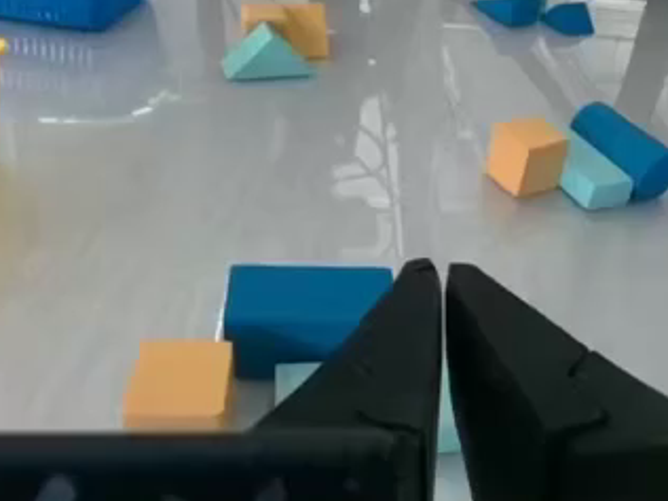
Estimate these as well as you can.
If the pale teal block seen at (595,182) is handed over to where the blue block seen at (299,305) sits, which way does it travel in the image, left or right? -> left
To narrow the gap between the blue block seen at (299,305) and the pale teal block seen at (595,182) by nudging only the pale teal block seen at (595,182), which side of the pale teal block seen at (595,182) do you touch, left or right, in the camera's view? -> right
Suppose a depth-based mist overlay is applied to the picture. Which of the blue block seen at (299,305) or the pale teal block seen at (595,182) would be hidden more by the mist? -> the pale teal block
